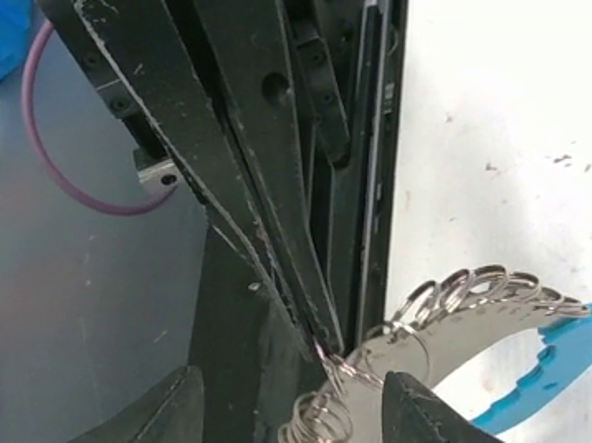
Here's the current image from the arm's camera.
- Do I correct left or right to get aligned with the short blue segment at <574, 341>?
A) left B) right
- B
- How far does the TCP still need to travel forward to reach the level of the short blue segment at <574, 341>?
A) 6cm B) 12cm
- A
